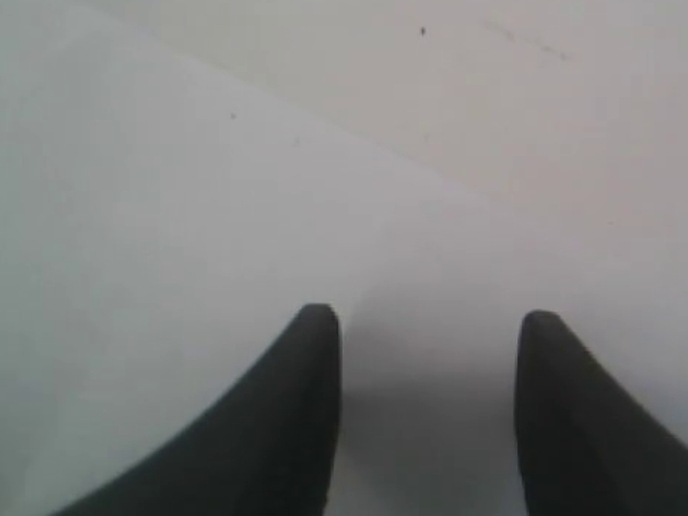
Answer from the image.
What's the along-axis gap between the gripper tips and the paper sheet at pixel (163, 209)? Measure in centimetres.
3.5
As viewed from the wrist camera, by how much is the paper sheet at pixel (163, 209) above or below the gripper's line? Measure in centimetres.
up: 2.1
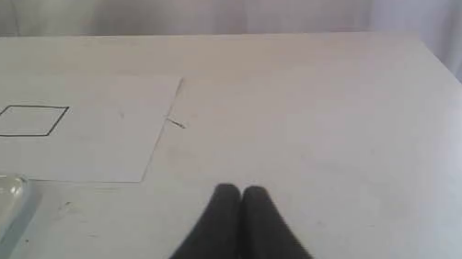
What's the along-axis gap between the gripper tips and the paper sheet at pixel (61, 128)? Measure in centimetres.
36.7
